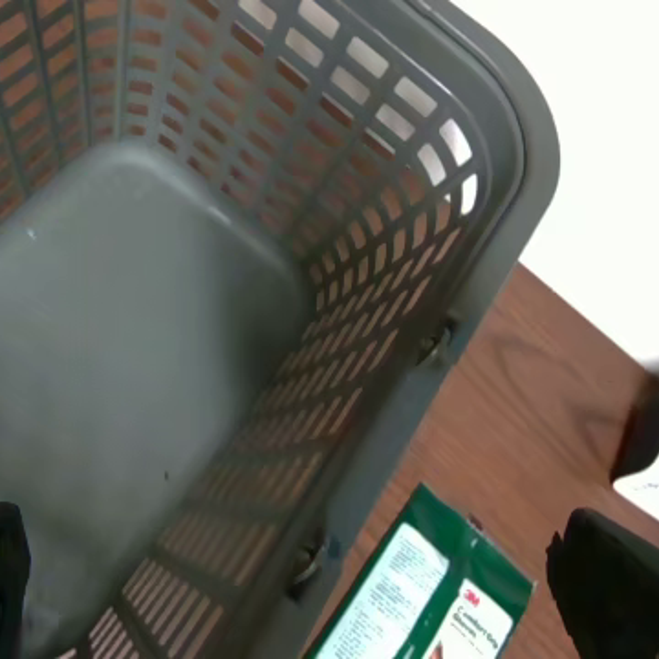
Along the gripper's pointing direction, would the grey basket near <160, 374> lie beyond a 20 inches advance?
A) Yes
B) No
B
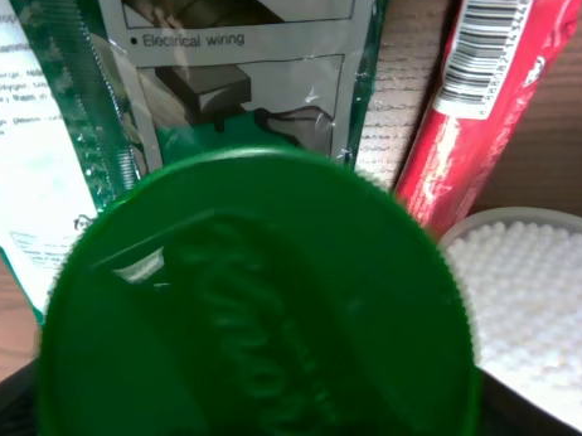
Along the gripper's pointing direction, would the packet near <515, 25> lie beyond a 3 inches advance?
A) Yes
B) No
B
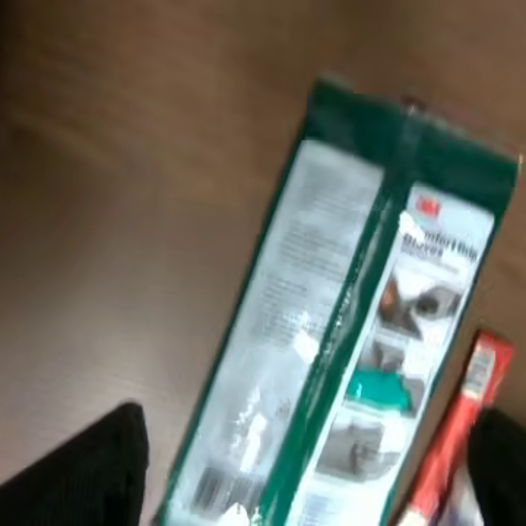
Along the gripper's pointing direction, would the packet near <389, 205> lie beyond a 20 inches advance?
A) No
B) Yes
A
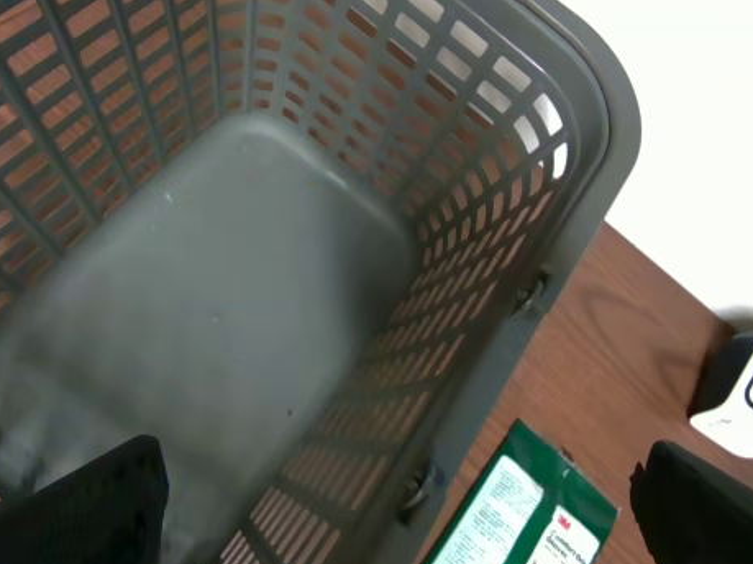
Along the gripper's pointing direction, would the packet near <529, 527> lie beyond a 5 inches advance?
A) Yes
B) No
A
